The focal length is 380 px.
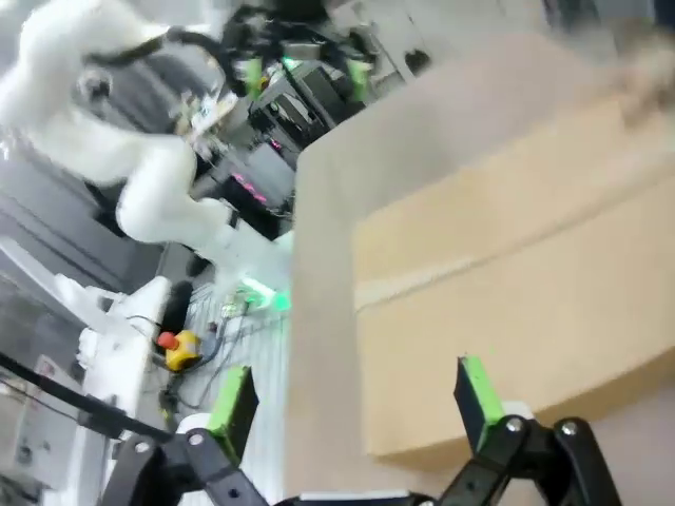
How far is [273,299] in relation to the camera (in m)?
0.663

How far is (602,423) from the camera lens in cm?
23.5

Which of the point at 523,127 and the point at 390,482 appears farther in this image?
the point at 523,127

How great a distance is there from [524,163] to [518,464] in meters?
0.308

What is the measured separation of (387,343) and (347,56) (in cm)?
25.6

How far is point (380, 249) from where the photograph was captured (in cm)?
38.9

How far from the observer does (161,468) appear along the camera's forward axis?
8.7 centimetres

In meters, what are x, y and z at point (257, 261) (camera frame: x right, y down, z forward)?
(-0.123, -0.005, 0.637)

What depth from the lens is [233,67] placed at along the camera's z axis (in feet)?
1.047

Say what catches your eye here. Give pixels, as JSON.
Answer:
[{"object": "box", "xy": [505, 285]}]

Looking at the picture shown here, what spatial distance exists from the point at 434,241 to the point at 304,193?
48.4 centimetres

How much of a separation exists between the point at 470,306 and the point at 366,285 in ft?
0.381

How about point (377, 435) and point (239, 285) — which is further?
point (239, 285)

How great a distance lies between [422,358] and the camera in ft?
0.919

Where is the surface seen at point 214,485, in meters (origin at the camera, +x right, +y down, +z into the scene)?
(-0.028, 0.053, 0.079)

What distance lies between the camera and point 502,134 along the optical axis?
1.742 feet

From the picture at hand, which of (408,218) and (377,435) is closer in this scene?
(377,435)

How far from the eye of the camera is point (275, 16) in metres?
0.315
